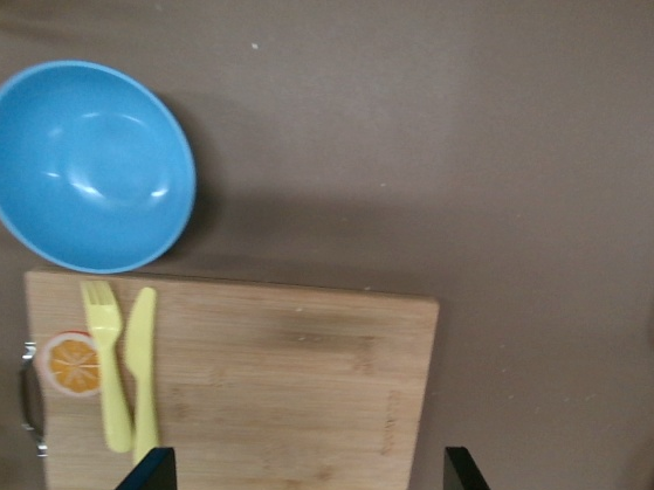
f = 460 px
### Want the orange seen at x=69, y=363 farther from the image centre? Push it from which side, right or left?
right

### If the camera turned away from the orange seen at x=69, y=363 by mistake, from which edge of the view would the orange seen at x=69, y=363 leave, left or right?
left

